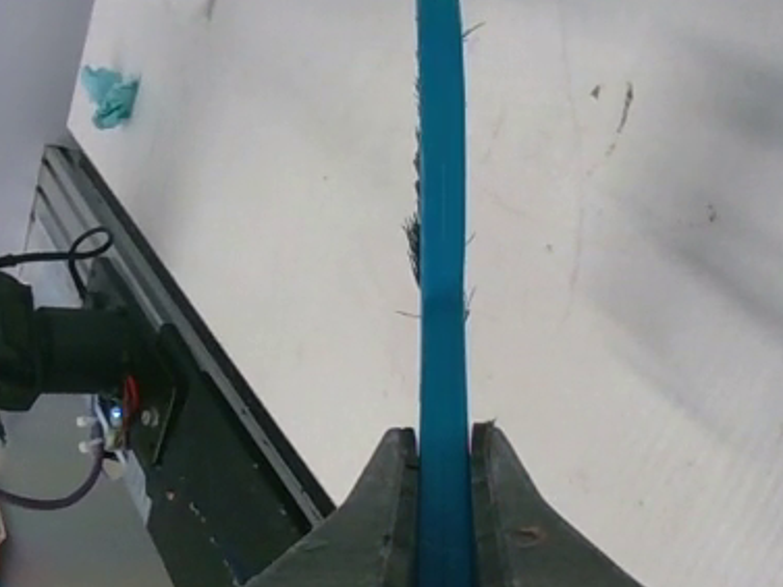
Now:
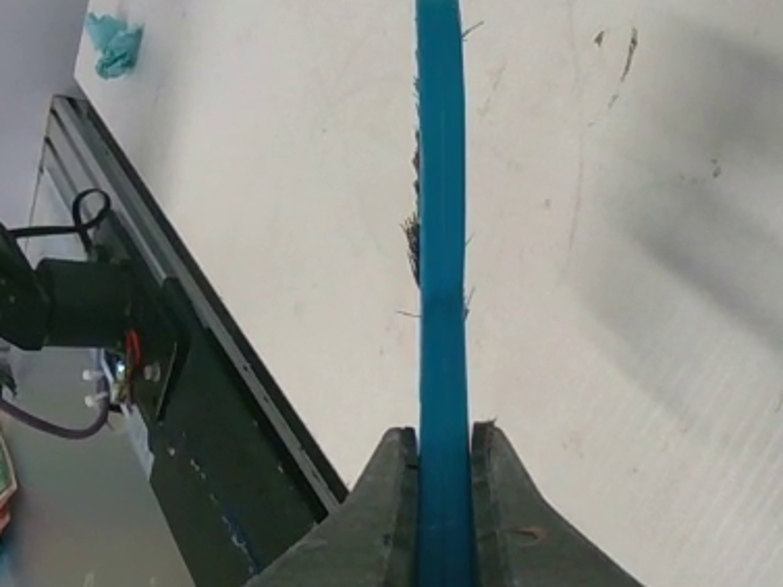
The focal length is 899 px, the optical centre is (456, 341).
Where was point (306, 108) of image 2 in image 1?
[306, 158]
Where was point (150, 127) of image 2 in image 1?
[146, 176]
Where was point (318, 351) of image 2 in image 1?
[321, 394]
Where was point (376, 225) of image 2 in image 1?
[379, 267]
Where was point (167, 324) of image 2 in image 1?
[164, 370]
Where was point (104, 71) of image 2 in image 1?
[100, 122]
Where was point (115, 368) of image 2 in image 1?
[110, 414]
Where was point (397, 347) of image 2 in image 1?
[401, 388]
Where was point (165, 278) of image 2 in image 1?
[161, 325]
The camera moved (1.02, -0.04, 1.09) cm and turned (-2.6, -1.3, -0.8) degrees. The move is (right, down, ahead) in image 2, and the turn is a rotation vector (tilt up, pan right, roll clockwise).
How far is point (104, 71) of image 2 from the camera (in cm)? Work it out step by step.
Match in image 1: (100, 122)
Lens distortion: small
With the camera's turn undone = (100, 122) rotated by (2.6, 1.3, 0.8) degrees = (123, 76)
Parallax in x = 123 - 104 = 19 px
Pixels from centre = 123 - 456 = -333 px
Depth = (focal length * move right - pixels from centre * move ahead) / parallax = (899 * 1.02 - (-333) * 1.09) / 19 = (916.98 - (-362.97)) / 19 = 1279.95 / 19 = 67.4 cm
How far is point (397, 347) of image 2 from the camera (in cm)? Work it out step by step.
Match in image 1: (401, 388)
Lens distortion: small
With the camera's turn undone = (401, 388) rotated by (2.6, 1.3, 0.8) degrees = (421, 347)
Parallax in x = 421 - 397 = 24 px
Pixels from centre = 421 - 456 = -35 px
Depth = (focal length * move right - pixels from centre * move ahead) / parallax = (899 * 1.02 - (-35) * 1.09) / 24 = (916.98 - (-38.15)) / 24 = 955.13 / 24 = 39.8 cm
